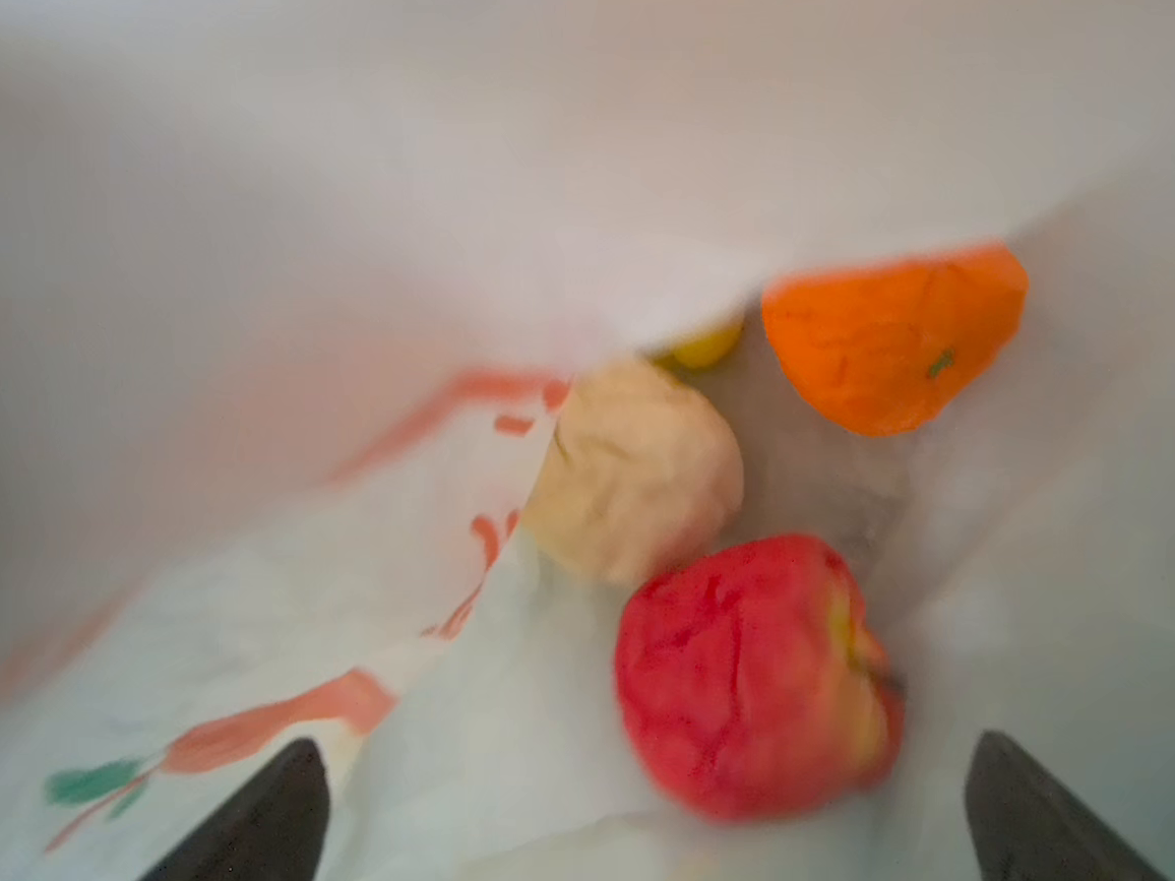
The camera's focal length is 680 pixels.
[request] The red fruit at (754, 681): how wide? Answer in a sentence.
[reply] My estimate is 0.070 metres.
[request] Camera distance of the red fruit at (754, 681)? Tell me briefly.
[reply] Roughly 0.173 metres from the viewpoint.
